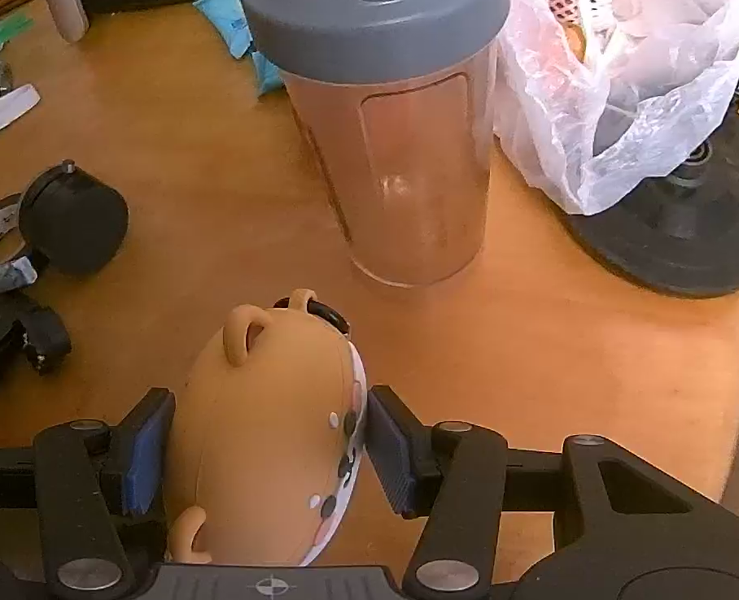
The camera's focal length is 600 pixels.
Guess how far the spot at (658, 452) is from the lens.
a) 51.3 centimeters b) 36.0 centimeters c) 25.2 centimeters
c
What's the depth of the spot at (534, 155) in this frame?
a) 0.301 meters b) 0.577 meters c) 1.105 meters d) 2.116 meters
a
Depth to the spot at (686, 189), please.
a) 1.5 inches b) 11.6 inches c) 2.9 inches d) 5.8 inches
b
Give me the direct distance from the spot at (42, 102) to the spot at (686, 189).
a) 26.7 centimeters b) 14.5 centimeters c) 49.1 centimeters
c
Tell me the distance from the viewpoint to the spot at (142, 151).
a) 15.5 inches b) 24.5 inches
a
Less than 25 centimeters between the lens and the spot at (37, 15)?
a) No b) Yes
a
